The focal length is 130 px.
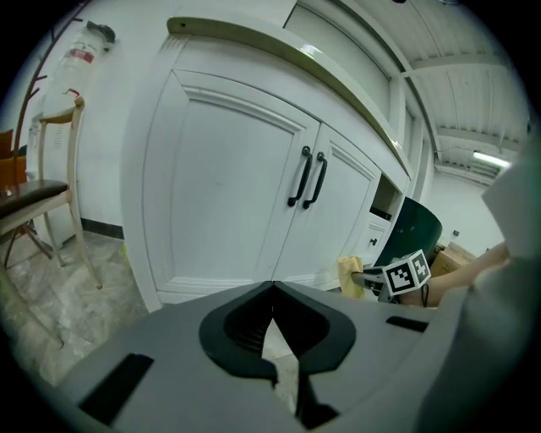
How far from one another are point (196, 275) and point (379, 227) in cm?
67.5

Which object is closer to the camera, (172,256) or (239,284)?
(172,256)

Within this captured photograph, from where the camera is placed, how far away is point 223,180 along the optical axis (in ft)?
0.66

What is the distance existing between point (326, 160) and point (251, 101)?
0.573 feet

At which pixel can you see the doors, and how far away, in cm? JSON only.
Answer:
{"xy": [221, 185], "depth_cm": 20.3}

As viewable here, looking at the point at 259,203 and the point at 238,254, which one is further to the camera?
the point at 238,254

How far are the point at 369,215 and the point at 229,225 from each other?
1.501 ft

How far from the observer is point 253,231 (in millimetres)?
255

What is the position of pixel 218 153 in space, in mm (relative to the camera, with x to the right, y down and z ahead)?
(-84, -103, 184)

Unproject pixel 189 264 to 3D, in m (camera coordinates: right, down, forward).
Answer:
(-0.167, 0.096, 0.229)

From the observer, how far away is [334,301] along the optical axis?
0.225 feet

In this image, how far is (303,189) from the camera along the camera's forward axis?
0.776 feet

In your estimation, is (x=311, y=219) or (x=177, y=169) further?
(x=311, y=219)

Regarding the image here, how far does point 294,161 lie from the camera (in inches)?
9.12

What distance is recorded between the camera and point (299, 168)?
0.24 meters

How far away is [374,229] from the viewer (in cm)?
43.5

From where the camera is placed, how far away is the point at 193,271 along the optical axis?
0.24 metres

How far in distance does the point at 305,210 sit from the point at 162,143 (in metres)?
0.29
